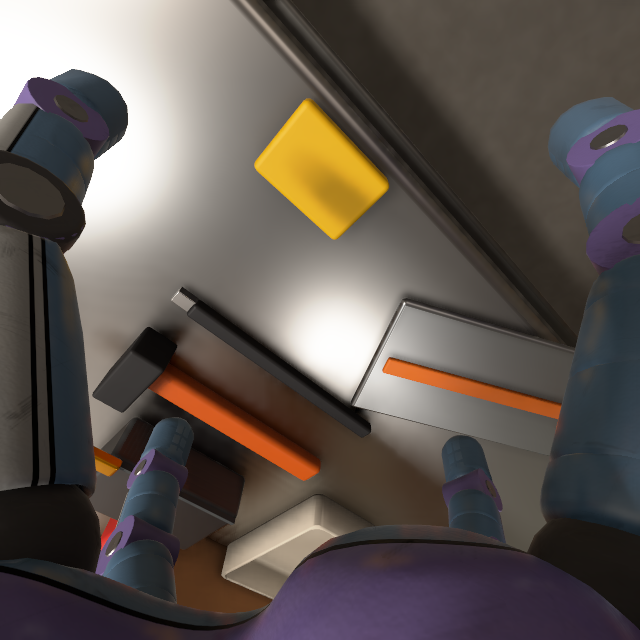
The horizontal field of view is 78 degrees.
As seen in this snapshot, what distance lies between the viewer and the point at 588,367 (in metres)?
0.06

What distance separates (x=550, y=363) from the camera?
0.32m

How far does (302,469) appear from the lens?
396 mm

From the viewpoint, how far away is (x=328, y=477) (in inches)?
16.99

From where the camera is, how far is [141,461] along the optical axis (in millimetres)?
191

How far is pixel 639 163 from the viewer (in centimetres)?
8.5

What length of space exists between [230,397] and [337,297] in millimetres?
148

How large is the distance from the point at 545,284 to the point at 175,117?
1269mm

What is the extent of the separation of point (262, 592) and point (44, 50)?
589 millimetres

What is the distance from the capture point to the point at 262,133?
0.787 feet

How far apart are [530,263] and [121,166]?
1.21 m

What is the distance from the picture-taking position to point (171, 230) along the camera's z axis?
27.8cm

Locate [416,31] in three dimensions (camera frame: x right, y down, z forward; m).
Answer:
(0.218, -0.651, 0.890)

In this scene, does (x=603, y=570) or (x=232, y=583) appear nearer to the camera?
(x=603, y=570)

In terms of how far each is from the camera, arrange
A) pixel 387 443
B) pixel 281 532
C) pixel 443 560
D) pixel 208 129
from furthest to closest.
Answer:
pixel 281 532 > pixel 387 443 > pixel 208 129 > pixel 443 560

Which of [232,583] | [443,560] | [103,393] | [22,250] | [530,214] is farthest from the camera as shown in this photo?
[530,214]

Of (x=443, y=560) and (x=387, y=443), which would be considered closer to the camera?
(x=443, y=560)

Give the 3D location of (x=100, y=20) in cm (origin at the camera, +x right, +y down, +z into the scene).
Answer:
(-11.8, -16.1, 21.2)

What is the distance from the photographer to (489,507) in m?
0.17

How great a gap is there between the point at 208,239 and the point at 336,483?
302mm

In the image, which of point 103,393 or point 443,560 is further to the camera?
point 103,393

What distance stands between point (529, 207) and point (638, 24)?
42.4cm

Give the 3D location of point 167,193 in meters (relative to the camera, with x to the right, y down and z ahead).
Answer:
(-0.102, -0.085, 0.263)
